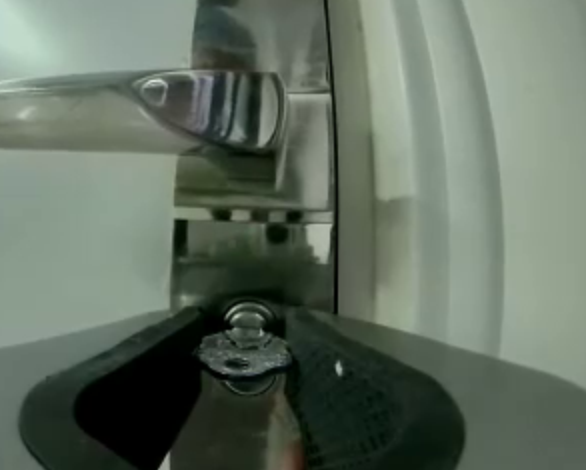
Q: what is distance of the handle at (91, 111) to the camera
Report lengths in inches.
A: That's 2.3 in.
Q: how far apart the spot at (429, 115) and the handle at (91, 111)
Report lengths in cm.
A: approx 10.5 cm
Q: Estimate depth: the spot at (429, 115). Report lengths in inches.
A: Depth: 3.8 in.
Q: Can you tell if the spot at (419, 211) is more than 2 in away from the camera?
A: yes
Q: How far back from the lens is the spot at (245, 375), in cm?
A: Estimated at 10.5 cm.
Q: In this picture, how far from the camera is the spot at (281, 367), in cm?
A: Roughly 10.7 cm.
